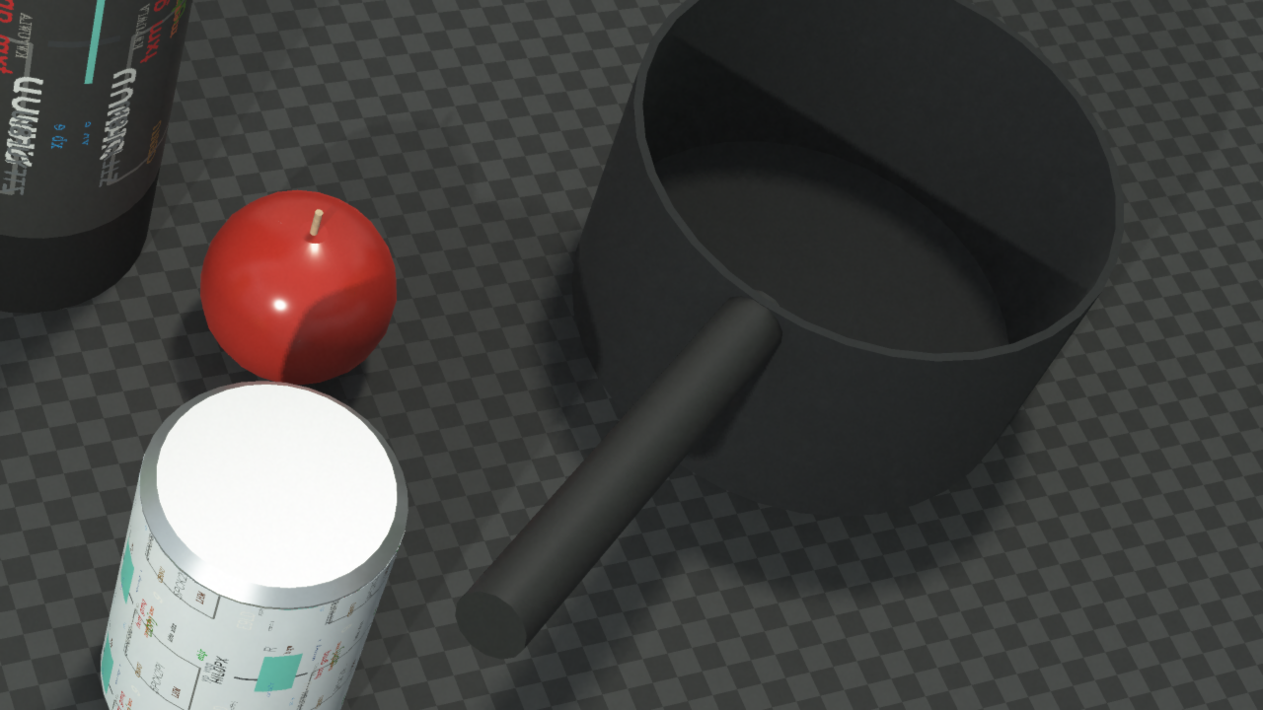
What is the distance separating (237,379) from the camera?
905 millimetres

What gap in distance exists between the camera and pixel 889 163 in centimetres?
102.2

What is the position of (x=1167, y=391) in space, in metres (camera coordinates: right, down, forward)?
(0.196, 0.014, 1.008)

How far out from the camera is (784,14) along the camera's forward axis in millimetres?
968

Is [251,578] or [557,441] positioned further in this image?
[557,441]

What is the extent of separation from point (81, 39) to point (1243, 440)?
0.451 meters

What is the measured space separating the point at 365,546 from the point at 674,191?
28.6cm

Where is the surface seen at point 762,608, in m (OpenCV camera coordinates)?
(0.043, 0.083, 0.905)

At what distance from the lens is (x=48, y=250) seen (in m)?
0.875

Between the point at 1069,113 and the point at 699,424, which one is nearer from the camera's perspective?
the point at 699,424

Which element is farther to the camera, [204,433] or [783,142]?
[783,142]

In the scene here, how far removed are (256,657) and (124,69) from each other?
0.185m

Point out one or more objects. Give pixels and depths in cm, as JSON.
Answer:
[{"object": "can", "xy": [253, 554], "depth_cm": 73.8}]

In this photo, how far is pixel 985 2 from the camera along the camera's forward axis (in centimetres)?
110.6

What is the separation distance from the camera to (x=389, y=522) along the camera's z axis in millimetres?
756

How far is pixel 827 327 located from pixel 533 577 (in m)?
0.265

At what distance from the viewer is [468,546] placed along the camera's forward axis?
0.890 metres

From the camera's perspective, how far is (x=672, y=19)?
91.9 cm
